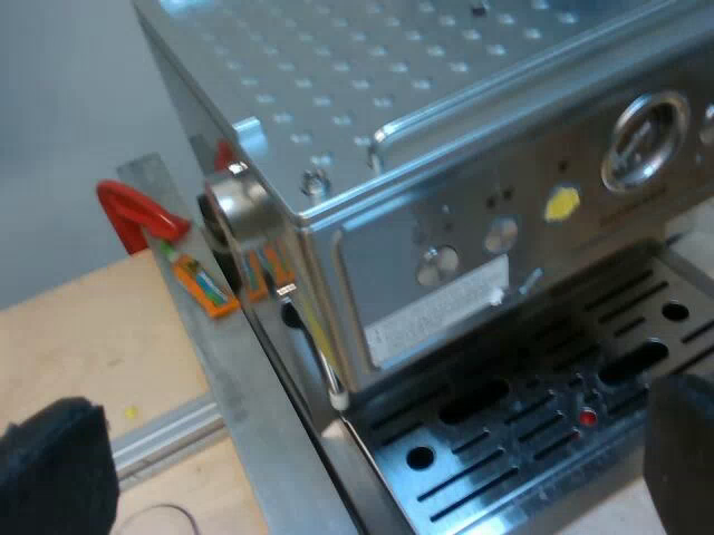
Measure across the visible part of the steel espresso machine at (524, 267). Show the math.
True size ≈ 38.8 cm
Edge pixels: (227, 267), (693, 267)
Size in pixels = 693 − 227 = 466 px
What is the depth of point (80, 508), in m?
0.11
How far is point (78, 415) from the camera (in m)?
0.11
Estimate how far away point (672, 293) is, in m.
0.51
